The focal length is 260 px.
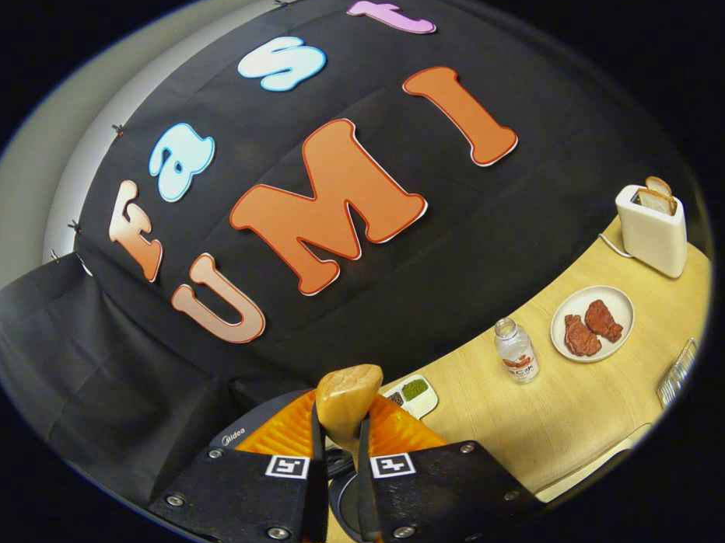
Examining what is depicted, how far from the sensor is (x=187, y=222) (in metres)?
0.486

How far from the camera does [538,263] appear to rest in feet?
1.626

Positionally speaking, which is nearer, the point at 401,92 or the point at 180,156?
the point at 401,92

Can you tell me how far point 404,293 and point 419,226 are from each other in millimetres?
167

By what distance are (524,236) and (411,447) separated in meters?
0.556

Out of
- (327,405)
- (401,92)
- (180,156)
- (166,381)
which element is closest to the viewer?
(327,405)

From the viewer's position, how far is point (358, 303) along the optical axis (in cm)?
55.1

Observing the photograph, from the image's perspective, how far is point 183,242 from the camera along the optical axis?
50.6 centimetres

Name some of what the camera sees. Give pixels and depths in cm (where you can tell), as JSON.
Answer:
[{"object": "cooker", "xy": [237, 436]}, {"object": "spoon", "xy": [346, 404], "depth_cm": 9.7}]

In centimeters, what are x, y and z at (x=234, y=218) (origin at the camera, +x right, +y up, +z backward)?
(-27.6, 13.4, -48.2)

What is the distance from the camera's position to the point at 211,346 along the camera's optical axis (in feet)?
2.148

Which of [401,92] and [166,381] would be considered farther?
[166,381]

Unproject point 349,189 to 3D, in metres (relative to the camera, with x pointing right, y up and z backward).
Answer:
(-0.022, 0.180, -0.457)

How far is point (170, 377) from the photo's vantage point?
0.579 meters

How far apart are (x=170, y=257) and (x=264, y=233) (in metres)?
0.307

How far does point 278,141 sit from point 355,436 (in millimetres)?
533

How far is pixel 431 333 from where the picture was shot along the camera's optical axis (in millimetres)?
578

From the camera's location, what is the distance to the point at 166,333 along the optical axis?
0.644m
